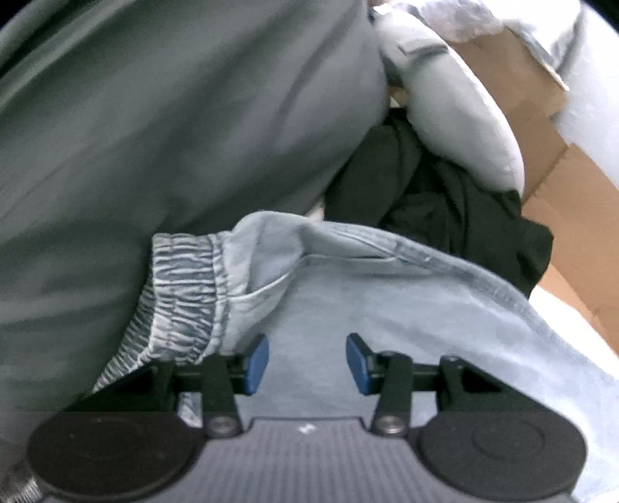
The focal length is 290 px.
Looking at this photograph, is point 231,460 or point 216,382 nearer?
point 231,460

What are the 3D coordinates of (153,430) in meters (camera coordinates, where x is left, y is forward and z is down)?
(0.036, 0.050, 0.038)

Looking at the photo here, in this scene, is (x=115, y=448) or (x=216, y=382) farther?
(x=216, y=382)

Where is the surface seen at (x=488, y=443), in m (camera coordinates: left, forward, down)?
(-0.038, 0.044, 0.039)

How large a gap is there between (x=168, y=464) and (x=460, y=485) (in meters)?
0.056

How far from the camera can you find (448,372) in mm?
81

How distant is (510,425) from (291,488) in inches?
2.02

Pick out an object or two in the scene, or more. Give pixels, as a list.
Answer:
- dark grey-green cloth [173,115]

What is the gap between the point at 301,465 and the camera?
1.79 inches

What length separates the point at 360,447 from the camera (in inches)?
1.97

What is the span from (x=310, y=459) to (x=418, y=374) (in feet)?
0.182

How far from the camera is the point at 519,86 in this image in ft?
1.294

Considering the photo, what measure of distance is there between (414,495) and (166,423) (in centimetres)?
5.5

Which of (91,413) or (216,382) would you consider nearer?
(91,413)

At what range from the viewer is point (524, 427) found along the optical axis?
1.76 inches

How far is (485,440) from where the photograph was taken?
45 mm

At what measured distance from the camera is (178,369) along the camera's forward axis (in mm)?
87

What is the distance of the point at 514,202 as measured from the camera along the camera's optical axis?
207 mm
